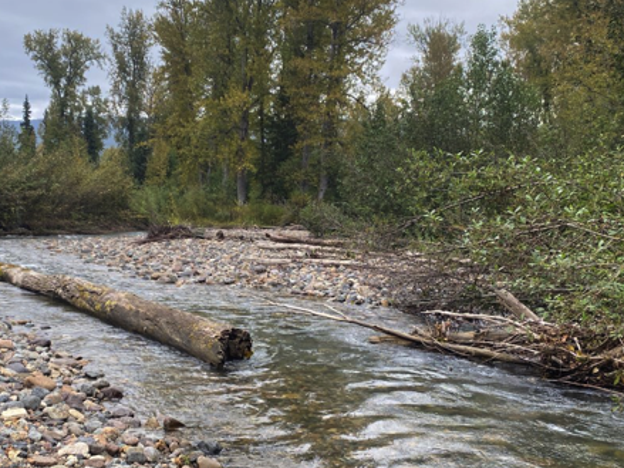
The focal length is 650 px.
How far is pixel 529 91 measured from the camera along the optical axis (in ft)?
63.8

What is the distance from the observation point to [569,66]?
86.8 ft

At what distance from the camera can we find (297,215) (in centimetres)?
2735

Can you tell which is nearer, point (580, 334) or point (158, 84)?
point (580, 334)

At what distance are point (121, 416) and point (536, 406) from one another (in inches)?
149

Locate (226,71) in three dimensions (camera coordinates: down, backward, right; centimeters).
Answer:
(-727, -2953, -389)

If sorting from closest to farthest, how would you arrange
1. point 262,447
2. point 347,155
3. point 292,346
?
point 262,447, point 292,346, point 347,155

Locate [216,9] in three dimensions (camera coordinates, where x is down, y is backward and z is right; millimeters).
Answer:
(-9977, -29342, -4299)

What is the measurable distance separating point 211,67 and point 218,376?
2464 centimetres

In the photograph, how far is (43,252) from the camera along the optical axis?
57.7ft

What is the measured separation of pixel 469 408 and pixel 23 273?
9.28m

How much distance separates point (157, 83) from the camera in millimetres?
32872

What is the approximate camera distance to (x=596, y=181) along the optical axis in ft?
26.2

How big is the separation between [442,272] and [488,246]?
57.9 inches

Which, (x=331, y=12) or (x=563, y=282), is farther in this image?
(x=331, y=12)

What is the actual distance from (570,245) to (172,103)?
88.1ft

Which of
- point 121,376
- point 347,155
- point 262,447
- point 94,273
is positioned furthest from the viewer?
point 347,155

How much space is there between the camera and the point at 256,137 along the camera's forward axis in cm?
3119

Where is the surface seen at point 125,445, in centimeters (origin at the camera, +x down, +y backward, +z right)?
(154, -456, -136)

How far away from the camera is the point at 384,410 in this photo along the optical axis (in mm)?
5859

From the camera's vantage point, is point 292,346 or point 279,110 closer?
point 292,346

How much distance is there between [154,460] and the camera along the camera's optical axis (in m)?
4.42

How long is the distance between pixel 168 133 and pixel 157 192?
436cm
